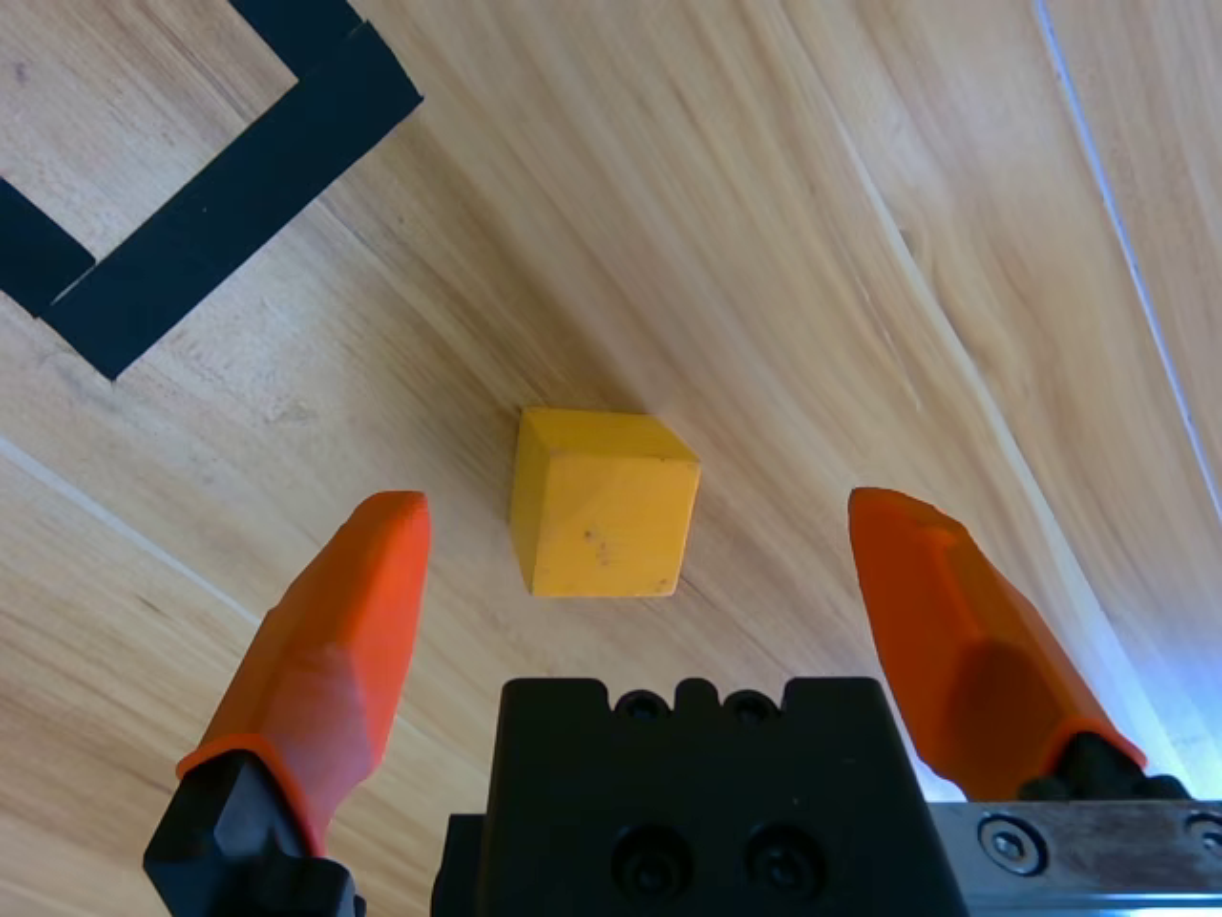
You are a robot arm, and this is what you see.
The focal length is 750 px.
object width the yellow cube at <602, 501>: 2 in.
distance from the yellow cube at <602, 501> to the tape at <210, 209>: 5 in.
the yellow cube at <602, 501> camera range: 7 in.
